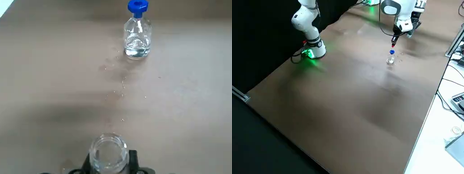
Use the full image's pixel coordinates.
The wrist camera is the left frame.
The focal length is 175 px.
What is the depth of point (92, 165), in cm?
12.6
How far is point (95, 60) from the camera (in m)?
0.39
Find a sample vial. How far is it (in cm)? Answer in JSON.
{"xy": [109, 160], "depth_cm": 13.4}
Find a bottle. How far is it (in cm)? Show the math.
Location: (137, 32)
Endpoints: (123, 28), (151, 28)
Size in the image = 151 - 123 = 28 px
Real size: about 5.5 cm
Depth = focal length * real size / size in the image = 175 * 5.5 / 28 = 34.4 cm
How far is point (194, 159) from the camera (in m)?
0.26
